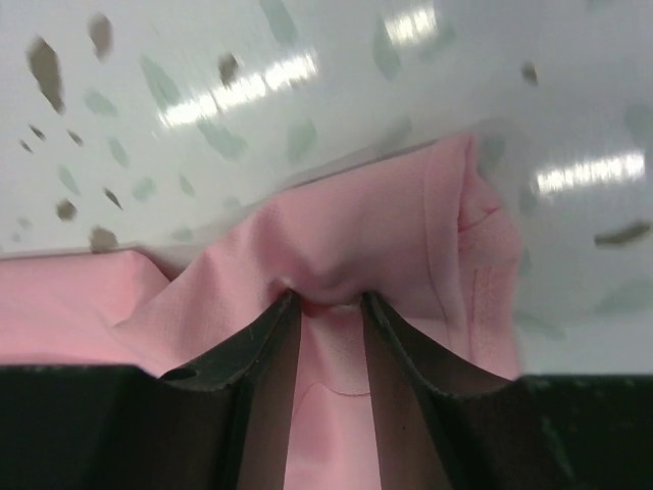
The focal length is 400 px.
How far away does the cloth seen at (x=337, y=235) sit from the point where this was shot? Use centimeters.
13.5
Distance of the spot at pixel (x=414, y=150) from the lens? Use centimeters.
12.1
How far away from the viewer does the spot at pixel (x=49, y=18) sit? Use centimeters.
13.6
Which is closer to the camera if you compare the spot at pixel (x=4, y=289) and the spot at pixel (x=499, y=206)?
spot at pixel (x=499, y=206)
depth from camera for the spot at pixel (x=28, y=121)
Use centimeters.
16.1
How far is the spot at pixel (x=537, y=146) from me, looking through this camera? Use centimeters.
11.0
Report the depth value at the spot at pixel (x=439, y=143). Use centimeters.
11.6
